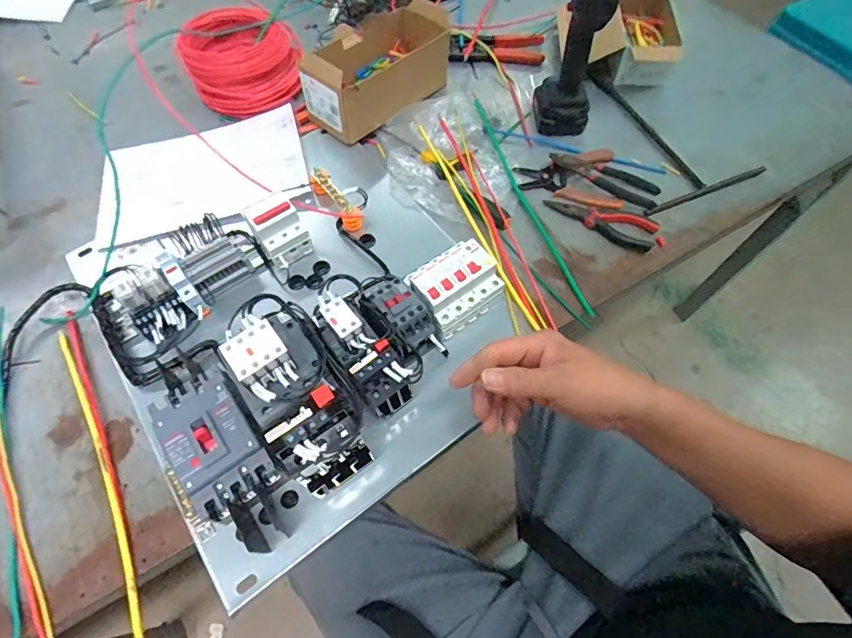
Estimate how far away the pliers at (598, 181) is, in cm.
65.6
